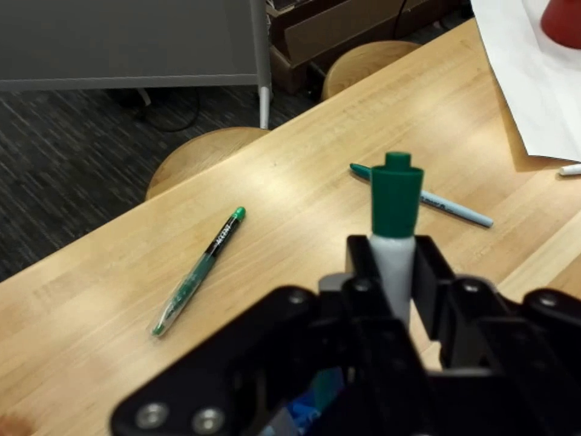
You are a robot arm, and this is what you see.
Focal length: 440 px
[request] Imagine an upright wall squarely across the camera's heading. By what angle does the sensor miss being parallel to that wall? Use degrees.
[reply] 59°
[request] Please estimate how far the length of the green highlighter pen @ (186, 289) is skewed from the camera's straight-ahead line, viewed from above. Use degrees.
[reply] 31°
